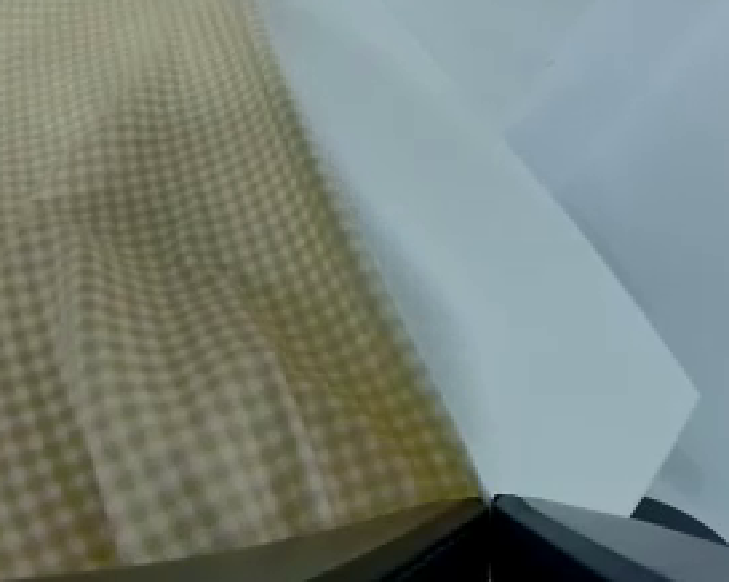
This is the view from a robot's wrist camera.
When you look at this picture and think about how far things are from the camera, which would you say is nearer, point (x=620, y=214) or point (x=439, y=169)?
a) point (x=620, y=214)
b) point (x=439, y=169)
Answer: b
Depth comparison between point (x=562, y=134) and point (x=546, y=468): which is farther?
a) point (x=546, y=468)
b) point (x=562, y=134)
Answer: b
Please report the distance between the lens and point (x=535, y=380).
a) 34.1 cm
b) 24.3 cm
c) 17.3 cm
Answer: c
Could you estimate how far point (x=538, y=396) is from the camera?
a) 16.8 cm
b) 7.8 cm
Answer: a
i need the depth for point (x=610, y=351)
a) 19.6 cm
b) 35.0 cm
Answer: a
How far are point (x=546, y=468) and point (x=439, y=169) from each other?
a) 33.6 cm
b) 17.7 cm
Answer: b
